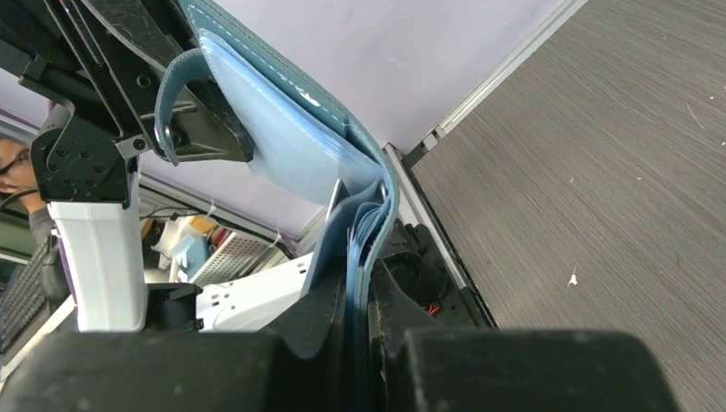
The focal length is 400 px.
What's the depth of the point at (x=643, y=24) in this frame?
19.3 inches

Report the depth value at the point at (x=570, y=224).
17.9 inches

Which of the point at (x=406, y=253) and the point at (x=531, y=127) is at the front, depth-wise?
the point at (x=406, y=253)

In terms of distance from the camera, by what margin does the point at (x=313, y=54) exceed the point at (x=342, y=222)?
20.0 inches

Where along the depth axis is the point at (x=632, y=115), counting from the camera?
17.9 inches

